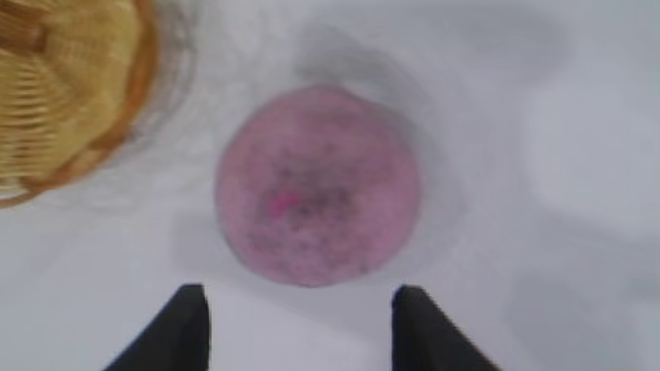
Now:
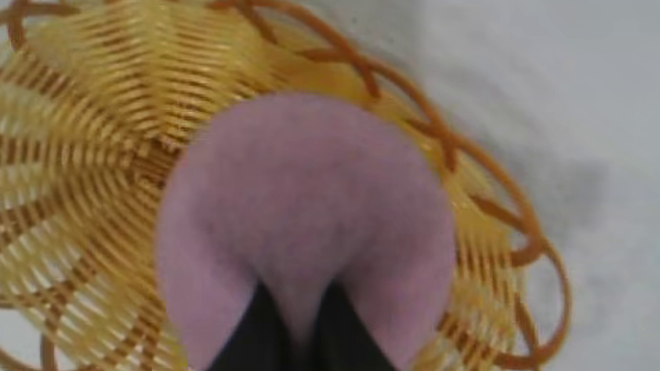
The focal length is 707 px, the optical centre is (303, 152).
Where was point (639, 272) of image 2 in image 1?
[300, 0]
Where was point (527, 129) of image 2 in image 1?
out of view
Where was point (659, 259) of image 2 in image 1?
out of view
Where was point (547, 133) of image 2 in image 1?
out of view
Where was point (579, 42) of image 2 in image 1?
out of view
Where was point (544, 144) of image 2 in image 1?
out of view
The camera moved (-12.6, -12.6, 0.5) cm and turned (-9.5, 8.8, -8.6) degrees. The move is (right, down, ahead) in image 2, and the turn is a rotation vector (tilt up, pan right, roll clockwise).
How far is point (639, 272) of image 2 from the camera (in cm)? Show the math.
Match in image 1: (300, 0)
Lens distortion: small
Without the rotation = (300, 0) rotated by (9.5, -8.8, 8.6) degrees = (221, -138)
Shift in x = 221 - 639 = -418 px
Pixels from centre = 221 - 303 = -82 px
Depth = (focal length * move right - pixels from centre * move ahead) / shift = (707 * (-12.6) - (-82) * 0.5) / (-418) = (-8908.2 - (-41)) / (-418) = -8867.2 / (-418) = 21.2 cm
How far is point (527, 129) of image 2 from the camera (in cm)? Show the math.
Match in image 1: out of view, so can't triangulate
Estimated depth ≈ 20.8 cm
